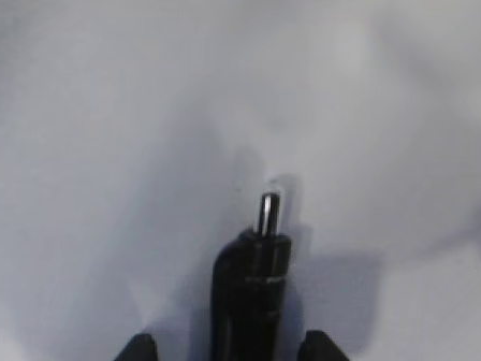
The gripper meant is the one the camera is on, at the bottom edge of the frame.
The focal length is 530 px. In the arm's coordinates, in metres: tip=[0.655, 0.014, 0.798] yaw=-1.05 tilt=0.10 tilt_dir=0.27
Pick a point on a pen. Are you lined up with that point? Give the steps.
Pen: pixel (247, 312)
Where the gripper would land: (224, 347)
Offset right in the image ≈ 0.005 m
Offset up in the image ≈ 0.012 m
Image right, in the arm's axes = (cos(yaw), sin(yaw)) = (cos(-1.05), sin(-1.05)) = (0.498, -0.867)
Image up, in the arm's axes = (-sin(yaw), cos(yaw)) = (0.867, 0.498)
Move = offset right × image right + offset up × image up = 0.005 × (0.498, -0.867) + 0.012 × (0.867, 0.498) = (0.013, 0.002) m
Goal = tip + move = (0.655, 0.014) + (0.013, 0.002) = (0.668, 0.016) m
Length of the move = √(0.013² + 0.002²) = 0.013 m
Lined up (within 0.02 m)? 0.013 < 0.02, so yes
